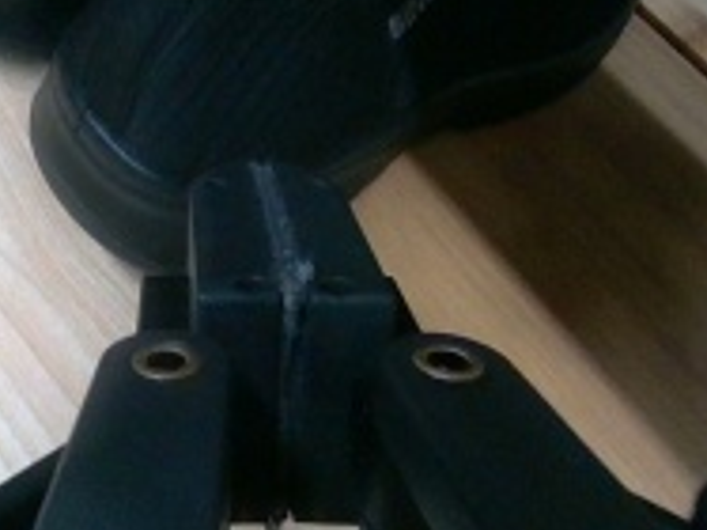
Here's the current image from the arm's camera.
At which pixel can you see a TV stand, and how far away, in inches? not in frame
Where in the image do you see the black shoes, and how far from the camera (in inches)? <266, 28>, 6.9in
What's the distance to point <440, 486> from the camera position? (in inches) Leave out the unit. 2.6
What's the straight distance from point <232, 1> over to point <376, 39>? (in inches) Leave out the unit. 1.6
